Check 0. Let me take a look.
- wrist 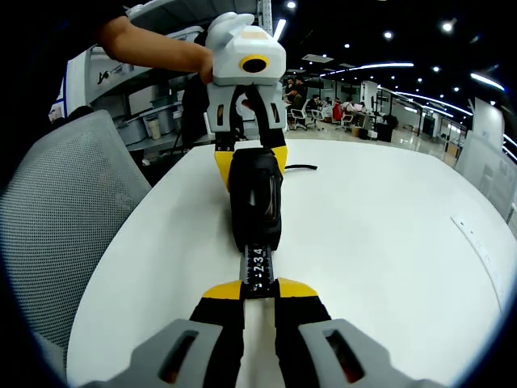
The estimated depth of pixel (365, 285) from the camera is 12.1 centimeters.
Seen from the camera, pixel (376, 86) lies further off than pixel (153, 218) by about 354.8 centimeters.
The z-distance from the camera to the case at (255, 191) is 13.8 centimeters.
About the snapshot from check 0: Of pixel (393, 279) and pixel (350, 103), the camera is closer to pixel (393, 279).
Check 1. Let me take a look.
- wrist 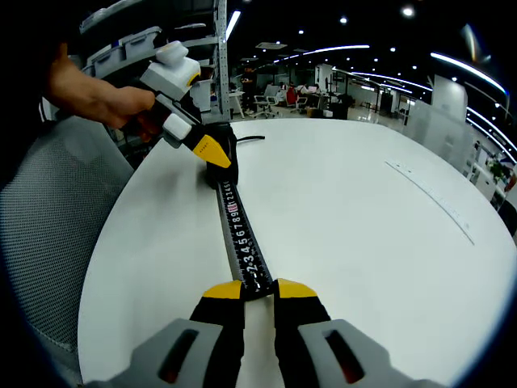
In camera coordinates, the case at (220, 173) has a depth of 22.6 centimeters.
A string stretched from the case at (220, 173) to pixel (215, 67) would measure 138.1 centimeters.
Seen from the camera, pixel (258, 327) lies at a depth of 10.0 centimeters.
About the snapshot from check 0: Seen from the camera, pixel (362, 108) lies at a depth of 378.3 centimeters.
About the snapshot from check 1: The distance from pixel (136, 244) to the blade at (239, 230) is 12.9 centimeters.
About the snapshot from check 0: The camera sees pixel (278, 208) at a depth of 14.7 centimeters.
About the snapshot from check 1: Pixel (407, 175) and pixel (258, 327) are 40.9 centimeters apart.
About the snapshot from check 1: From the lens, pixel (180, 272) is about 13.6 centimeters away.
